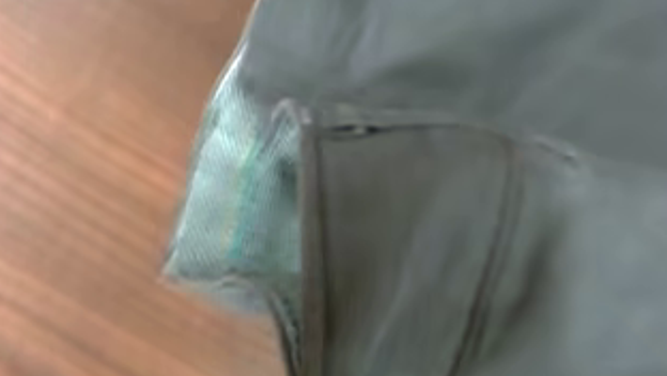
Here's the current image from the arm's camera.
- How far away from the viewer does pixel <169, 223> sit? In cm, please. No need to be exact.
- 30 centimeters
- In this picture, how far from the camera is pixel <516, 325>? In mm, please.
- 356 millimeters
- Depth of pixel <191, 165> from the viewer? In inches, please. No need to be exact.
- 11 inches
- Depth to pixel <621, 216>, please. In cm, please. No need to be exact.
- 36 centimeters
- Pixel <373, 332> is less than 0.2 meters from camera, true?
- no
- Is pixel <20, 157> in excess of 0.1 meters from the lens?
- yes
